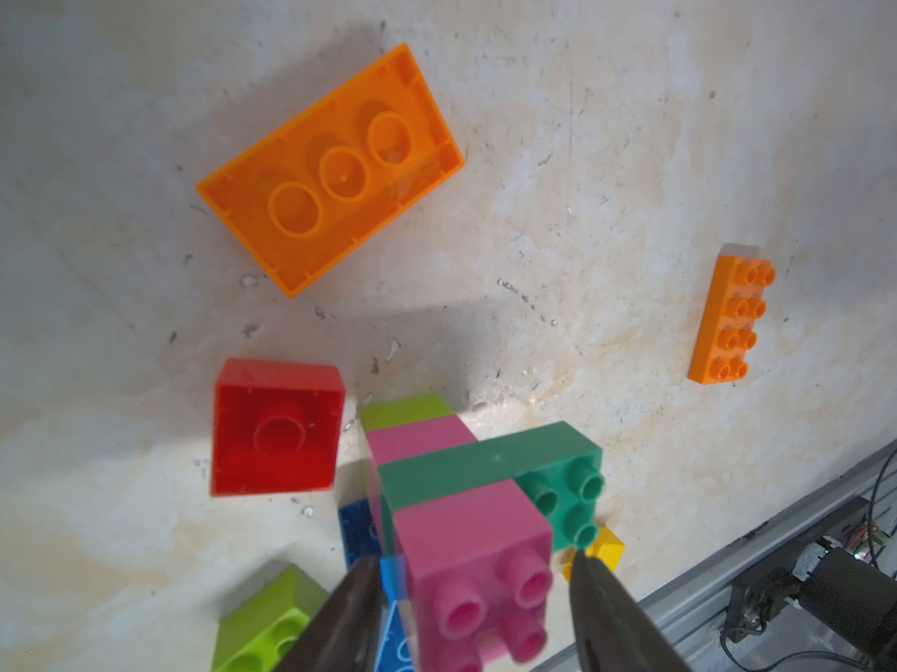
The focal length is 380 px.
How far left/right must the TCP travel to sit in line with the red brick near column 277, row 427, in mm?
53 millimeters left
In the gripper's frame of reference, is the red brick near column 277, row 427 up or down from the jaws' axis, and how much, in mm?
24 millimeters up
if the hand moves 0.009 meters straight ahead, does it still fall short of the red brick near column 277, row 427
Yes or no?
yes
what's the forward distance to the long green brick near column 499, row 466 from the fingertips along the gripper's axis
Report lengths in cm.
approx. 1.5 centimeters
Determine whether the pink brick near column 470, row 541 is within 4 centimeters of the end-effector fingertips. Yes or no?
yes
